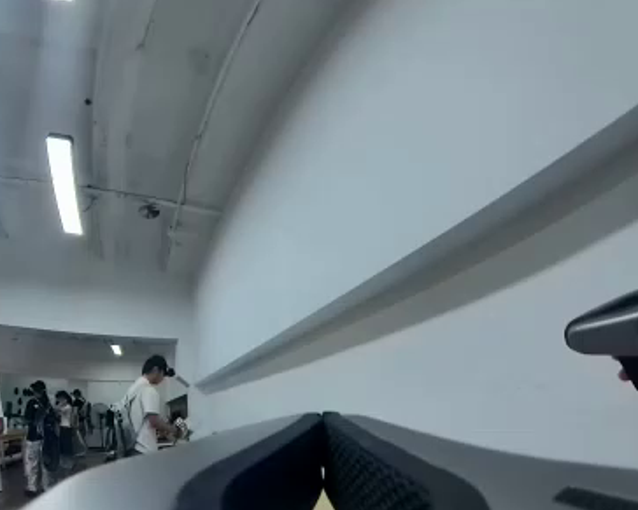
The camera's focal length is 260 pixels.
Tell me the distance between the spot at pixel (149, 204) and the spot at pixel (151, 74). Give it in meters. Around 1.16 metres.
how about the spot at pixel (149, 204), is it farther than 0.9 metres from the camera
Yes or no? Yes
From where the camera stands, is the spot at pixel (149, 288) or the spot at pixel (326, 118) closer? the spot at pixel (326, 118)
What's the z-distance of the spot at pixel (230, 212) from the camera (meters)? Roughly 2.44 metres.
I'm trying to figure out if the spot at pixel (174, 160) or the spot at pixel (156, 260) is closer to the camera. Which? The spot at pixel (174, 160), by the look of it.
What is the distance between the camera and the spot at pixel (151, 74) (meters)? Roughly 1.62 metres.
Estimate the real-world distance between the spot at pixel (230, 212) and the spot at pixel (156, 260). Give it in meters. About 1.87 metres.
